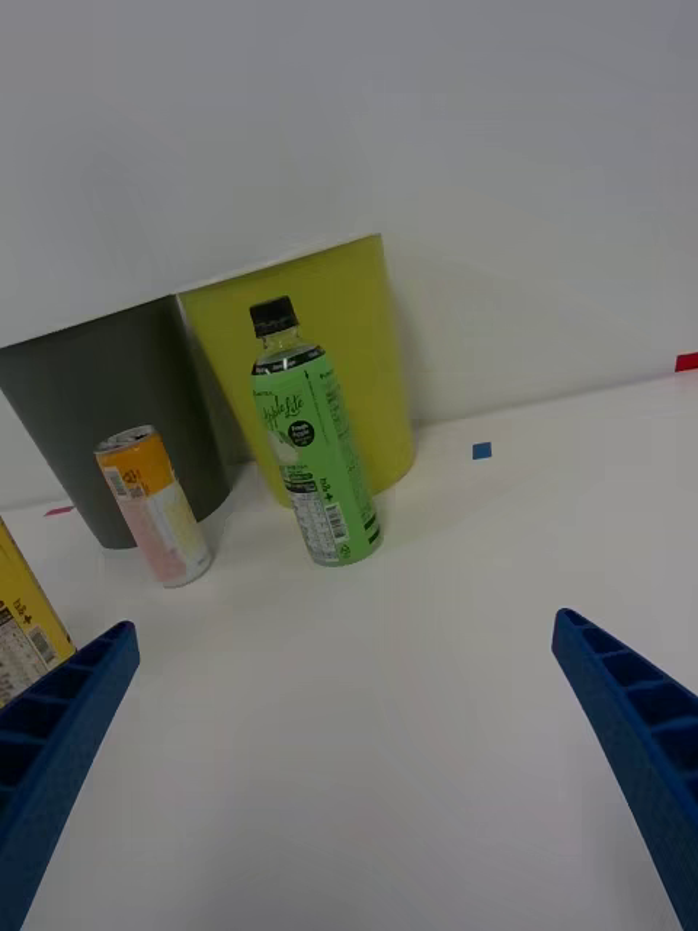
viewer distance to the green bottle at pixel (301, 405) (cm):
40.0
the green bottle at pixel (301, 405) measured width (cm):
5.9
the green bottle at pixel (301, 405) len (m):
0.206
